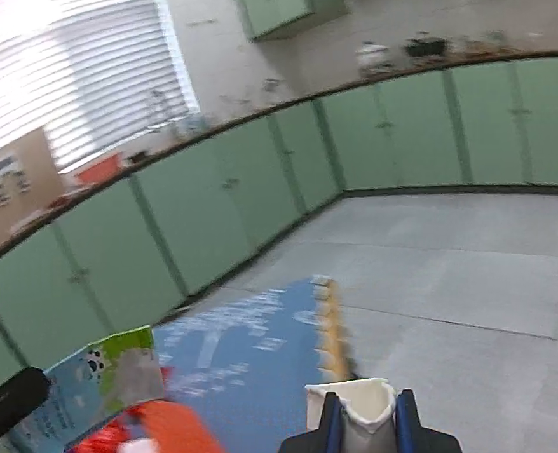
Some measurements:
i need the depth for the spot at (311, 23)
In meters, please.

2.76 meters or so.

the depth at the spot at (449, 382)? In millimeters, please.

Somewhere near 899 millimeters.

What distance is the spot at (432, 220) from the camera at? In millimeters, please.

I'd say 1932 millimeters.

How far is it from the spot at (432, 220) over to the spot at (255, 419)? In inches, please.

Straight line: 70 inches.

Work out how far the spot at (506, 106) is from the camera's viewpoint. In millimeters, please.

Around 1723 millimeters.

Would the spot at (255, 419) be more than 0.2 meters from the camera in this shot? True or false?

true

